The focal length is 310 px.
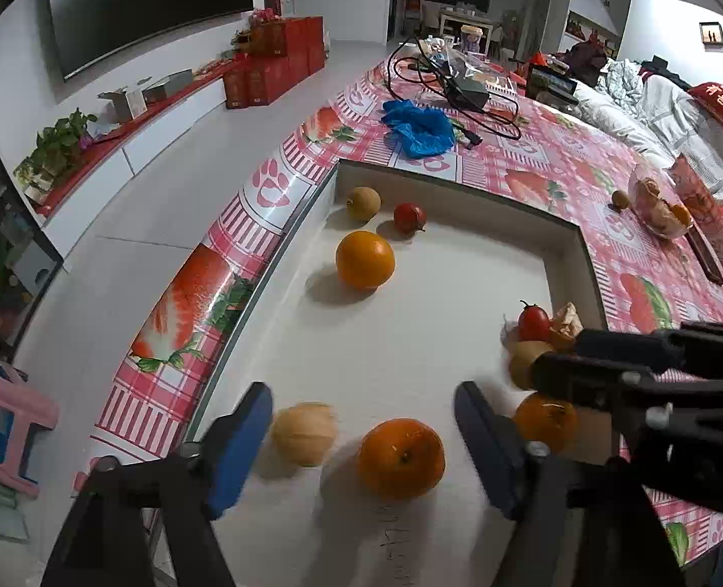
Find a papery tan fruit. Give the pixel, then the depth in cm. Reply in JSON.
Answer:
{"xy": [303, 433], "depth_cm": 11.6}

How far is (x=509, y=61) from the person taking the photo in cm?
202.6

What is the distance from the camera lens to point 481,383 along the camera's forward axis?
6.35 inches

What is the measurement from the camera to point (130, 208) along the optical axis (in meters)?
1.076

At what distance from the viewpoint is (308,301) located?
19.0 centimetres

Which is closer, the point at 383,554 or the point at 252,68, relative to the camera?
the point at 383,554

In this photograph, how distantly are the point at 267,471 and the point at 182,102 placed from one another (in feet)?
6.231

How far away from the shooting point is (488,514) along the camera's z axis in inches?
4.63

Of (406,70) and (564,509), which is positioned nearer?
(564,509)

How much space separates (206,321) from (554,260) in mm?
264

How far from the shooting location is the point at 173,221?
3.402 feet

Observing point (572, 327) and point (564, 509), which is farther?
point (572, 327)

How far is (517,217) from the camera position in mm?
221

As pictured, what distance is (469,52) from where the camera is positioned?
83.2 cm

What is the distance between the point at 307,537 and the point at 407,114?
414 millimetres

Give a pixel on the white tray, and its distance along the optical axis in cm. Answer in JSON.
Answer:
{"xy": [570, 260], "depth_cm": 21.0}

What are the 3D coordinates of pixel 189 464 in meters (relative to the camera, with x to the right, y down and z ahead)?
(-0.046, 0.044, 0.064)

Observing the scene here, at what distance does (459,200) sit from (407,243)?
0.056 meters

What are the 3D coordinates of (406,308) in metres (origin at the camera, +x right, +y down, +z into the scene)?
(0.027, 0.009, 0.189)
